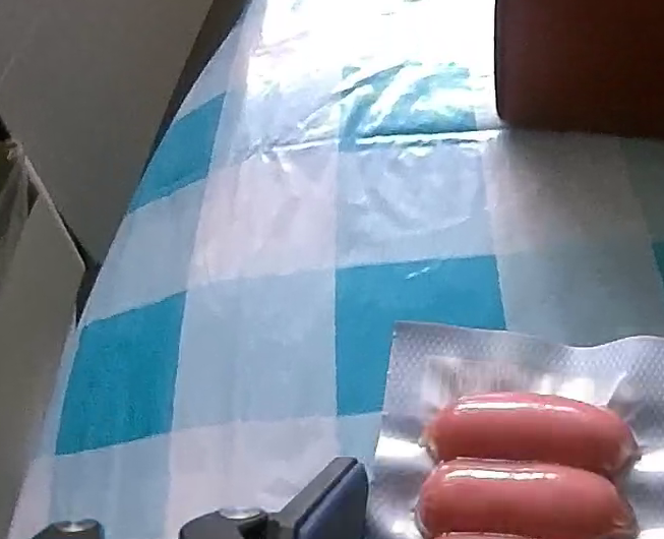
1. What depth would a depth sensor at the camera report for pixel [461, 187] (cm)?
27.7 centimetres
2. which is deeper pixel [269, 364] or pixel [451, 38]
pixel [451, 38]
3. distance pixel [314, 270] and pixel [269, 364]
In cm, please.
3.8 centimetres
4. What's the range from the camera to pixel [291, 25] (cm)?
36.2 centimetres
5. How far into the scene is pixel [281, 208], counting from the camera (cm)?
28.4 centimetres
